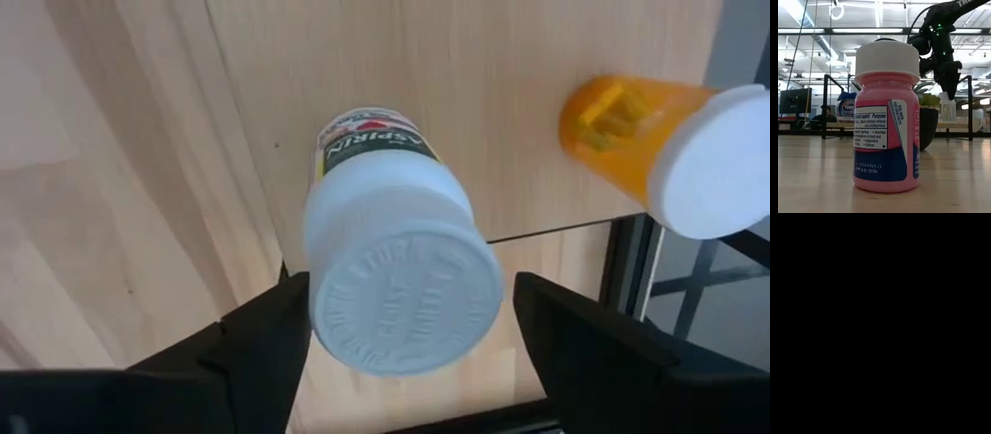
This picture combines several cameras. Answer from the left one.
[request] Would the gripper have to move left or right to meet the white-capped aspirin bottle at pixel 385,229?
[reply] Left!
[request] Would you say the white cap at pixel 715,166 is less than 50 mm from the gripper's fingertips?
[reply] No
